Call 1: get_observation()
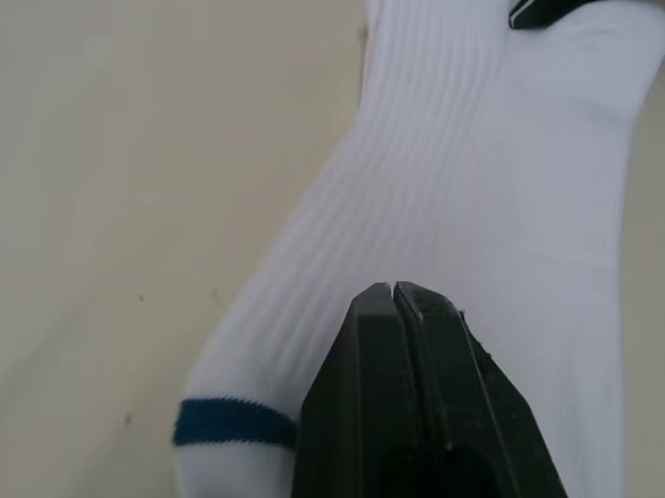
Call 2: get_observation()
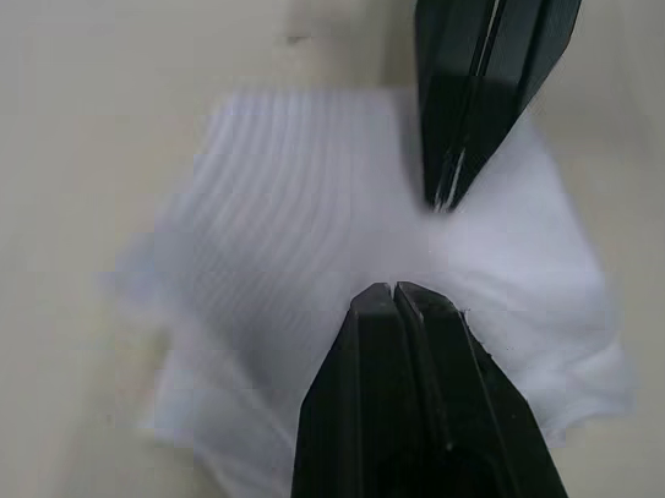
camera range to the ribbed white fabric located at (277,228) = 11.0 cm.
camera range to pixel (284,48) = 15.6 cm.
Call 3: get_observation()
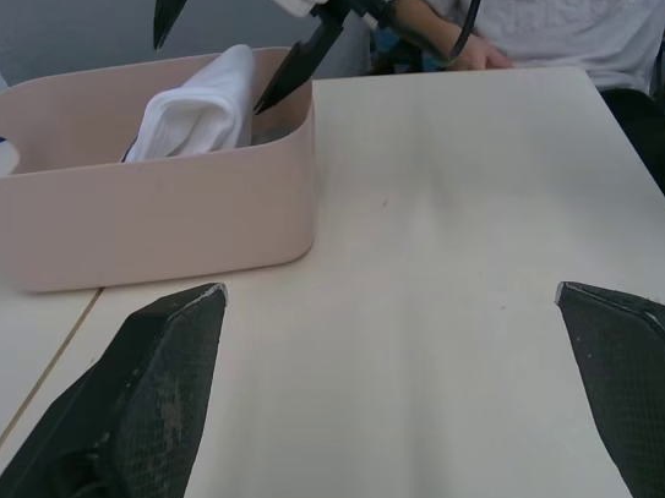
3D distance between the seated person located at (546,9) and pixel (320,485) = 84.4 cm.
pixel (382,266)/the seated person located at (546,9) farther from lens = The seated person located at (546,9).
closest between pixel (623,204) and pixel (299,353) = Pixel (299,353).
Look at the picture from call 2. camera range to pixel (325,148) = 12.7 cm.
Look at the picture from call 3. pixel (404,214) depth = 34.8 cm.
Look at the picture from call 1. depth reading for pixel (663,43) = 15.2 cm.
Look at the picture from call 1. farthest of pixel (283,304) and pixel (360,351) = Pixel (283,304).
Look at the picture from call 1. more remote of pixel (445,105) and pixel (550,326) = Pixel (445,105).
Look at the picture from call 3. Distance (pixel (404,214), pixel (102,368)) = 29.8 cm.
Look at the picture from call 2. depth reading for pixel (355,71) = 14.8 cm.
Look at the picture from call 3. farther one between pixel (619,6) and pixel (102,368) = Pixel (619,6).
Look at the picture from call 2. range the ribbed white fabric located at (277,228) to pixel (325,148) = 2.9 cm.
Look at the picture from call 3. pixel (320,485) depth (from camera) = 21.1 cm.
